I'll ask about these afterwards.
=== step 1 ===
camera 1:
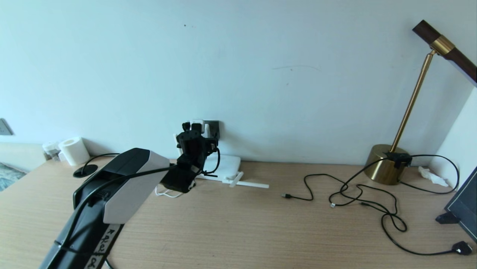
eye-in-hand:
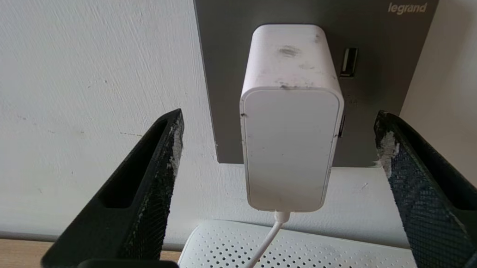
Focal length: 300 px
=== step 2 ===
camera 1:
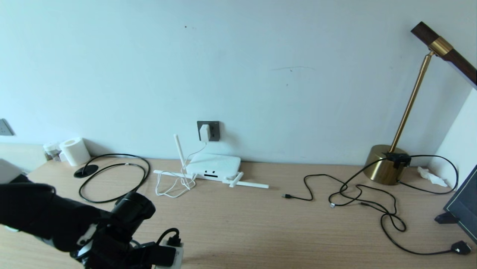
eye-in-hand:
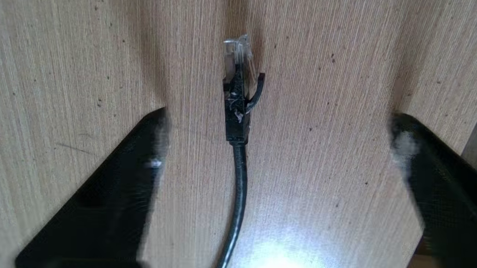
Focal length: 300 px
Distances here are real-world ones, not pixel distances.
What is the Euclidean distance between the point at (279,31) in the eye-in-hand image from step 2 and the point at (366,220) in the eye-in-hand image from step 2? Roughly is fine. Around 10 cm.
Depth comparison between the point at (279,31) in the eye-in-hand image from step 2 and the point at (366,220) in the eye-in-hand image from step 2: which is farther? The point at (366,220) in the eye-in-hand image from step 2.
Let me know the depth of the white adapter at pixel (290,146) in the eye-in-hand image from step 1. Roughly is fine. Around 9 cm.
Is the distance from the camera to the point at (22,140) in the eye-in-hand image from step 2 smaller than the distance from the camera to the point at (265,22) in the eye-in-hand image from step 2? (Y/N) N.
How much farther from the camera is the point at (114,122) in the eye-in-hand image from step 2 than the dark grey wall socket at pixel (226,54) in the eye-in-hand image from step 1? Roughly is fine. 3 cm.
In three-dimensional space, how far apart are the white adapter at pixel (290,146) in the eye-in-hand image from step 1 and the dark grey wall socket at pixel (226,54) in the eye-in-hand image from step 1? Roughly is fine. Around 5 cm.
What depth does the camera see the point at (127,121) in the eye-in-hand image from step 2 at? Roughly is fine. Around 15 cm.
